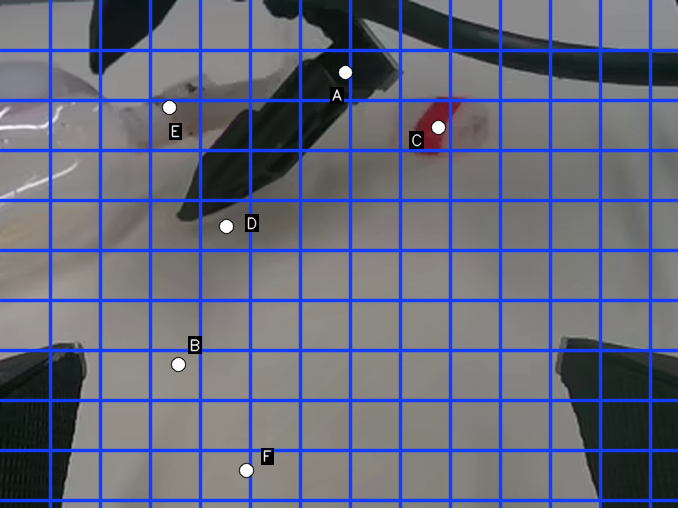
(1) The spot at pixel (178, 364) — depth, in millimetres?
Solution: It's about 206 mm away.
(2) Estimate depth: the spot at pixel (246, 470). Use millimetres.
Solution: Depth: 170 mm.
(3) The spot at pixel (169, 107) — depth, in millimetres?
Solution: 300 mm, roughly.
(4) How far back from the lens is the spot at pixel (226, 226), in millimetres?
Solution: The depth is 267 mm.
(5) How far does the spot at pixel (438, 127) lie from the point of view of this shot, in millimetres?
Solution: About 307 mm.
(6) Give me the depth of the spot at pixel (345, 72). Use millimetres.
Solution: I'd estimate 231 mm.
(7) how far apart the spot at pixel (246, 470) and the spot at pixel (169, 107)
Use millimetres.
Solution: It comes to 179 mm.
